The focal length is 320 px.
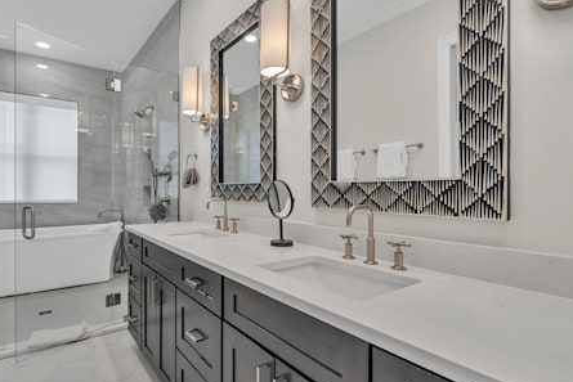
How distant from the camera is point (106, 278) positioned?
3.34 meters

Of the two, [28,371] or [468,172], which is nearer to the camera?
[468,172]

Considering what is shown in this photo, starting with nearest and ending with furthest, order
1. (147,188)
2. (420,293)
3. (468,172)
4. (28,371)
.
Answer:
(420,293) → (468,172) → (28,371) → (147,188)

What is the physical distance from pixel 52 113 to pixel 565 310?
339 cm

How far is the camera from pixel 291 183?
1.69m

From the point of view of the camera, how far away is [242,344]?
101cm

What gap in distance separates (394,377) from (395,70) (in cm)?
106

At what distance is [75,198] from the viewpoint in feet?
9.43

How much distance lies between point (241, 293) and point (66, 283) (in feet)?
10.1

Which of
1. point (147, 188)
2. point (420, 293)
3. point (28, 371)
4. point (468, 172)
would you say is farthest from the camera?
point (147, 188)

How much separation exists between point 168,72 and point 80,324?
2.33 meters

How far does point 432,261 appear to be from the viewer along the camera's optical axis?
3.56ft

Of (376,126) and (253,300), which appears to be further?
(376,126)

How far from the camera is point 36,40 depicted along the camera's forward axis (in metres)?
2.52

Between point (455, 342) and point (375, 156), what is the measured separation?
838 millimetres

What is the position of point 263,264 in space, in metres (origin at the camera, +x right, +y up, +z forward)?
(-0.09, -0.26, 1.13)

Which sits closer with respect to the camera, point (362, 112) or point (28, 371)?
point (362, 112)

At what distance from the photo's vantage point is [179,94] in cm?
287

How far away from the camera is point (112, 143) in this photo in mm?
2946

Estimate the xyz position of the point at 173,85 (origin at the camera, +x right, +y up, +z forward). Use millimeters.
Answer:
(-1073, 989, 2943)

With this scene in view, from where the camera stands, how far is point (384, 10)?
1.30 m

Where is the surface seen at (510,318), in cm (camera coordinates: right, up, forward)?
(45, -26, 70)

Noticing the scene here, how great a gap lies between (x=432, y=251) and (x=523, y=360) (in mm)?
579
